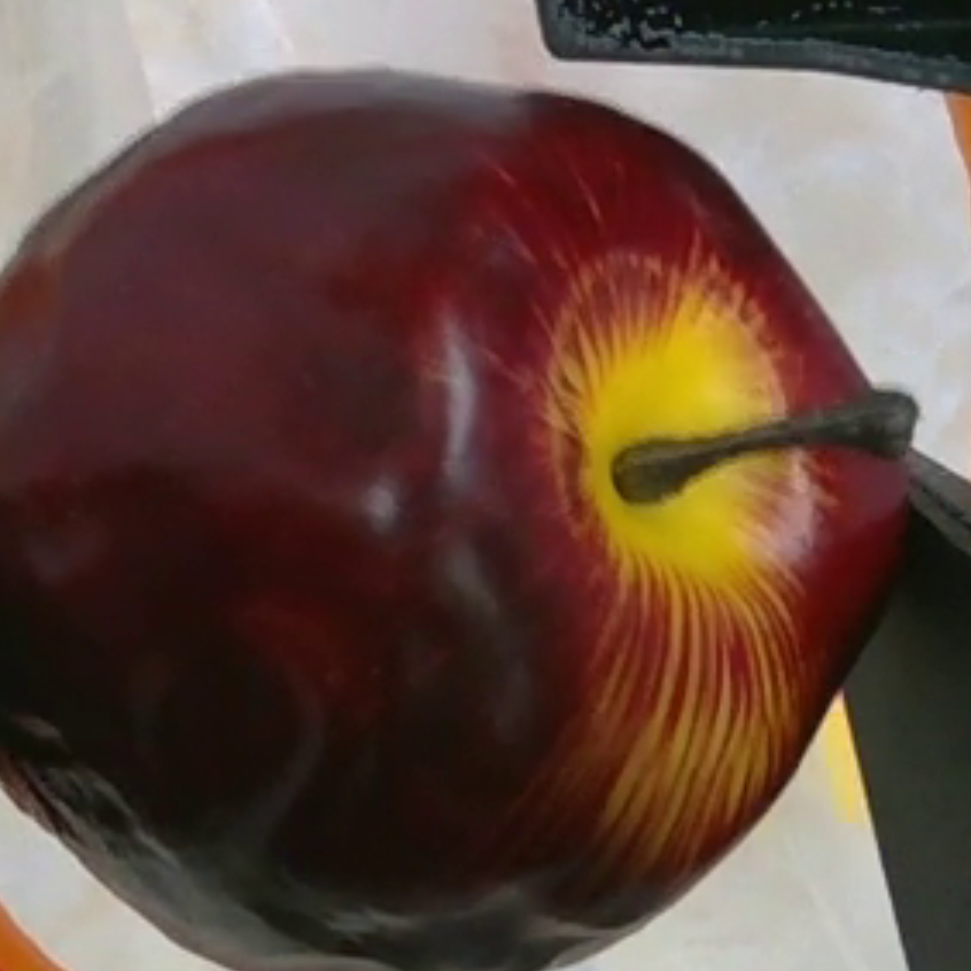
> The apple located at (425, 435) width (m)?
Just about 0.07 m.
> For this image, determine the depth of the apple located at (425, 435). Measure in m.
That's 0.09 m.
